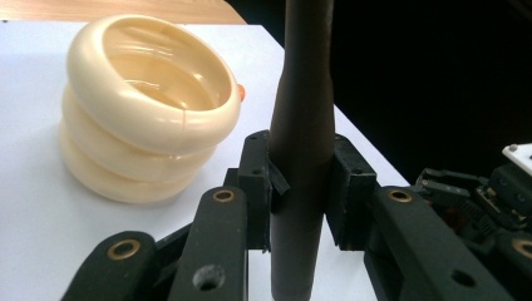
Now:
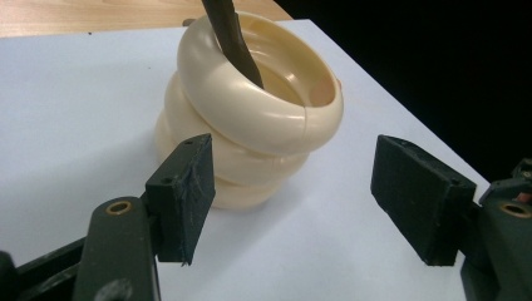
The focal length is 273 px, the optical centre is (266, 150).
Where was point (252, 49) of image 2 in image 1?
[165, 52]
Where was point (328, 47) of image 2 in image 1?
[276, 51]
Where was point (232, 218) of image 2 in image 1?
[140, 212]
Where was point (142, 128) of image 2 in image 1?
[53, 122]
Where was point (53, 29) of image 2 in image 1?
out of view
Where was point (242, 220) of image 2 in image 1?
[150, 214]
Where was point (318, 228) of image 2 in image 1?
hidden
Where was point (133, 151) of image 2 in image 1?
[39, 144]
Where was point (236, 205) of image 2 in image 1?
[141, 199]
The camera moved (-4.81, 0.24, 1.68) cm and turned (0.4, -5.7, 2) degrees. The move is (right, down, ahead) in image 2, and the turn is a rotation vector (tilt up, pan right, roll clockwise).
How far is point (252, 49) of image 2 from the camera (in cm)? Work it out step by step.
Match in image 1: (165, 52)
Lens distortion: small
Corrected for the turn = (165, 52) rotated by (-0.4, 5.7, -2) degrees = (192, 60)
Disparity in x = 192 − 252 = -60 px
Pixels from centre = 192 − 266 = -74 px
Depth = (focal length × move right − pixels from centre × move ahead) ÷ disparity = (273 × (-4.81) − (-74) × 1.68) ÷ (-60) = (-1313.13 − (-124.32)) ÷ (-60) = -1188.81 ÷ (-60) = 19.8 cm
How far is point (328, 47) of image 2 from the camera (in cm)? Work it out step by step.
Match in image 1: (276, 51)
Lens distortion: small
Corrected for the turn = (276, 51) rotated by (-0.4, 5.7, -2) degrees = (300, 52)
Disparity in x = 300 − 328 = -28 px
Pixels from centre = 300 − 266 = 34 px
Depth = (focal length × move right − pixels from centre × move ahead) ÷ disparity = (273 × (-4.81) − 34 × 1.68) ÷ (-28) = (-1313.13 − 57.12) ÷ (-28) = -1370.25 ÷ (-28) = 48.9 cm
